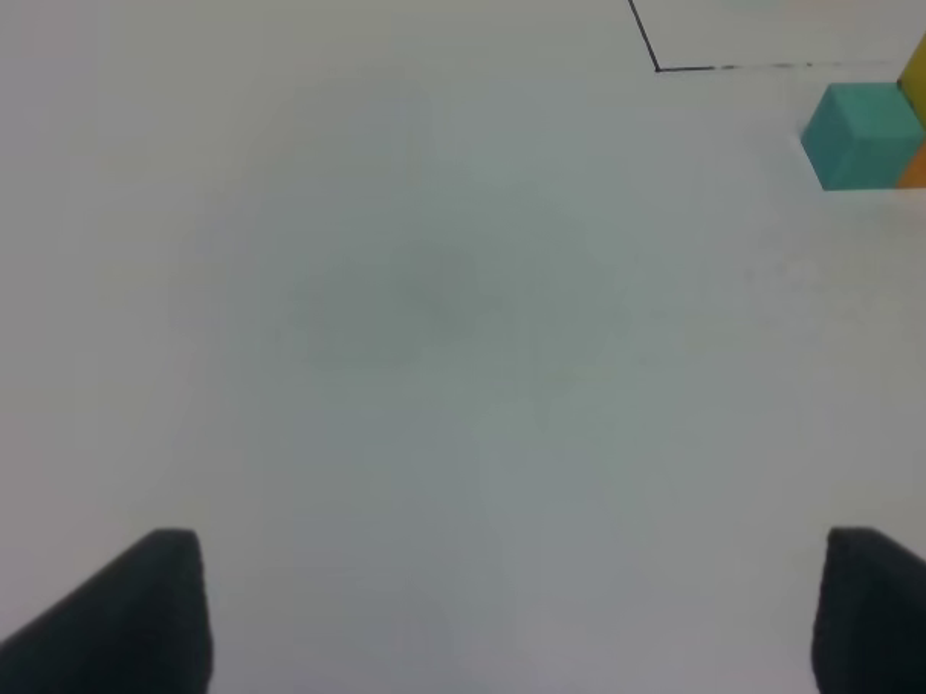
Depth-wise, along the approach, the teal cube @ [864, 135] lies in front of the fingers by 36.7 cm.
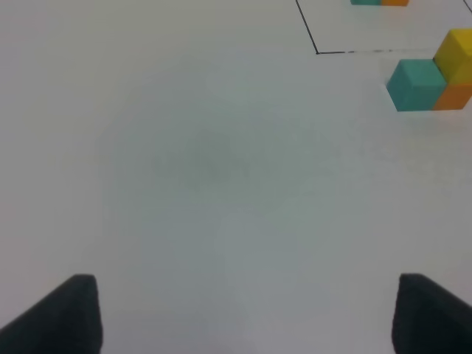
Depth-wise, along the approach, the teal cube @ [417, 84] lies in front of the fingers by 36.7 cm.
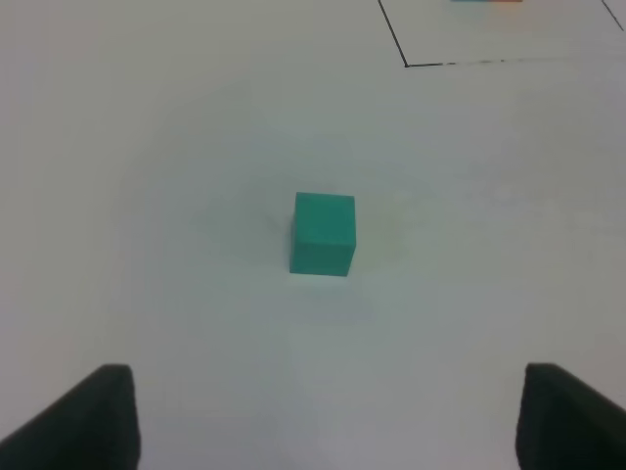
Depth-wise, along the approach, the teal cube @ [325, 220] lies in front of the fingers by 25.0 cm.
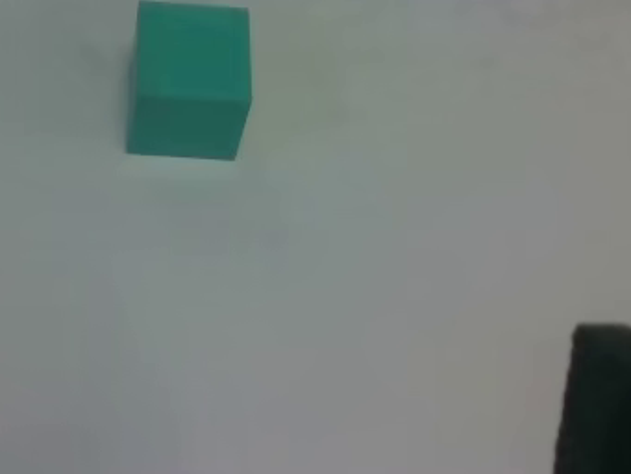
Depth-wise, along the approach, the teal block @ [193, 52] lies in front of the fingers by 25.0 cm.
